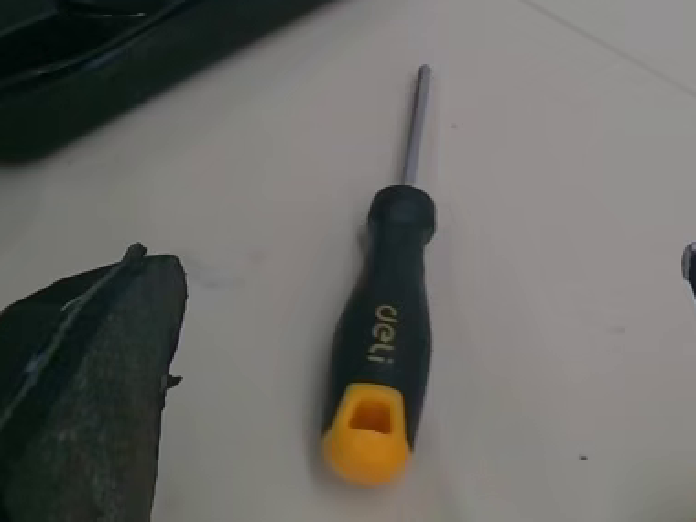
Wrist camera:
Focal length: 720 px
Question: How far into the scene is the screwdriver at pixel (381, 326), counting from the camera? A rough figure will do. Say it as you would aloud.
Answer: Seven inches

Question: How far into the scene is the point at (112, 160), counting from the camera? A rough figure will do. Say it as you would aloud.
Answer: Nine inches

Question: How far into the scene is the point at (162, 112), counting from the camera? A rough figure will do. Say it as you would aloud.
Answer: Ten inches

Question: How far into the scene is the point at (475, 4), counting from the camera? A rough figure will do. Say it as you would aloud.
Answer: Twelve inches

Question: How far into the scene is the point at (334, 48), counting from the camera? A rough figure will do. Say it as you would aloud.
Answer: Eleven inches

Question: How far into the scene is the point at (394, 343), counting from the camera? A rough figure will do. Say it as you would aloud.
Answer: Seven inches

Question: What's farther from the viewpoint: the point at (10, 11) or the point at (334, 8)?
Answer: The point at (334, 8)

